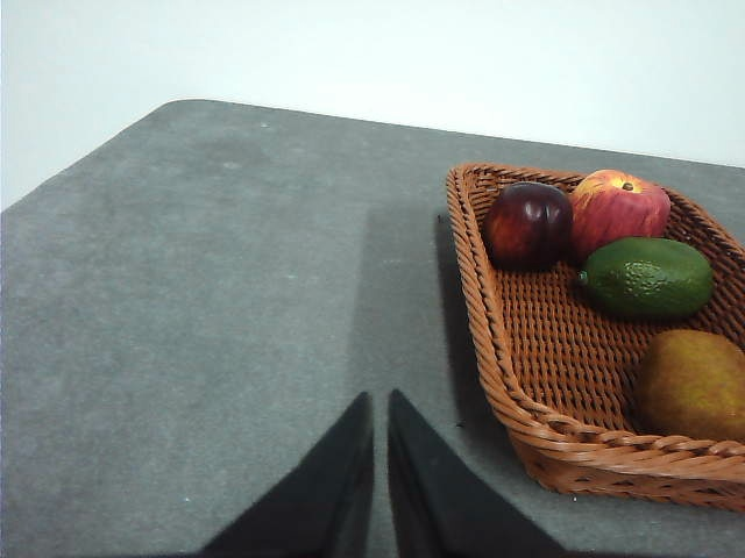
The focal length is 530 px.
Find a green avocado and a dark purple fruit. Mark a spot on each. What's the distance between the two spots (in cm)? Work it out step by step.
Green avocado: at (648, 278), depth ≈ 32.7 cm
Dark purple fruit: at (526, 224), depth ≈ 36.6 cm
Gap in the image plane ≈ 7.4 cm
Depth gap = 36.6 − 32.7 = 3.9 cm
Straight-line distance = √(gap in the image plane² + depth gap²) = √(7.4² + 3.9²) = 8.4 cm
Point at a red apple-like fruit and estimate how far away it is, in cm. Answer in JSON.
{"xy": [617, 209], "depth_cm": 36.6}
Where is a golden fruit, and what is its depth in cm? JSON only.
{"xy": [693, 385], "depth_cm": 24.6}
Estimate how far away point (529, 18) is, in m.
0.637
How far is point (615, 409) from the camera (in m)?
0.285
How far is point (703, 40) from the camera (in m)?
0.645
